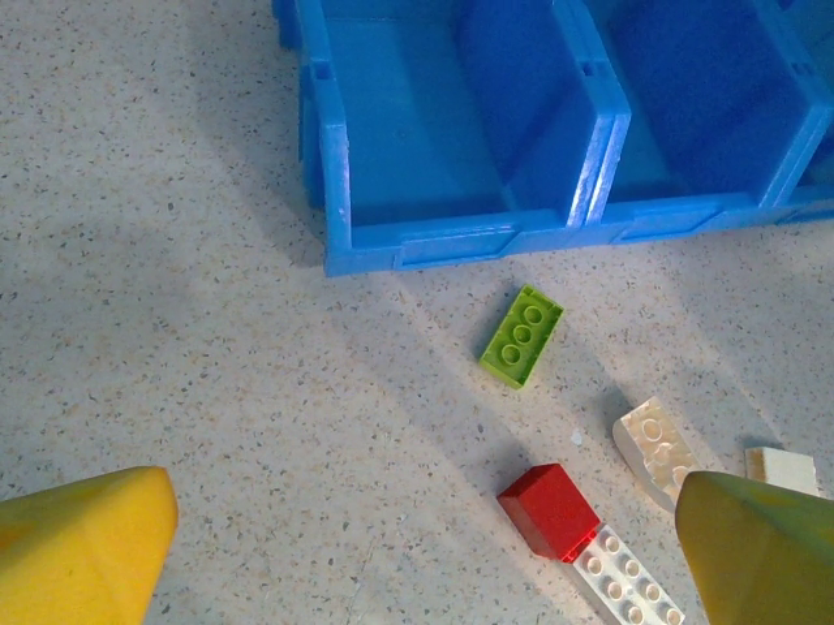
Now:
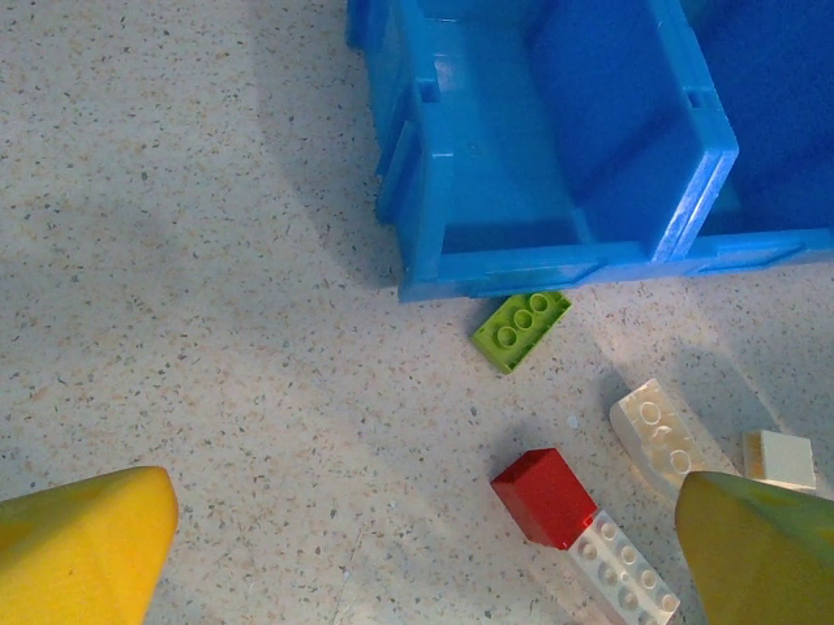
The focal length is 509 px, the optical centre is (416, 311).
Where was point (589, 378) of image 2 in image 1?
[592, 396]
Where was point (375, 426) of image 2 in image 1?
[386, 442]
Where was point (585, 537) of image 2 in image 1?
[589, 550]
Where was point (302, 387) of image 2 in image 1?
[317, 404]
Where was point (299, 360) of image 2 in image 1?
[313, 378]
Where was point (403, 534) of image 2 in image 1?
[412, 546]
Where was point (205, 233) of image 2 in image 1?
[226, 259]
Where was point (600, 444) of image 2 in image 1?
[603, 461]
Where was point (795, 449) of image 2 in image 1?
[798, 466]
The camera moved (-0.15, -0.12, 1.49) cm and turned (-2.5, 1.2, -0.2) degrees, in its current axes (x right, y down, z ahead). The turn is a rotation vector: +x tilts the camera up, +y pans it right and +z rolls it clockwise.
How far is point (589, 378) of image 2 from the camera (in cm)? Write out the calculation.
Same point in image 1: (592, 396)
Lens distortion: small
Corrected for the turn = (592, 396) rotated by (2.5, -1.2, 0.2) degrees = (579, 373)
Disparity in x = 579 − 589 = -10 px
Pixels from centre = 579 − 416 = 163 px
Depth = (focal length × move right − pixels from centre × move ahead) ÷ disparity = (509 × (-0.15) − 163 × 1.49) ÷ (-10) = (-76.35 − 242.87) ÷ (-10) = -319.22 ÷ (-10) = 31.9 cm
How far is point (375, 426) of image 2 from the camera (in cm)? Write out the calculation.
Same point in image 1: (386, 442)
Lens distortion: small
Corrected for the turn = (386, 442) rotated by (2.5, -1.2, 0.2) degrees = (375, 419)
Disparity in y = 419 − 426 = -7 px, too small to triangulate
Depth ≈ 27.8 cm
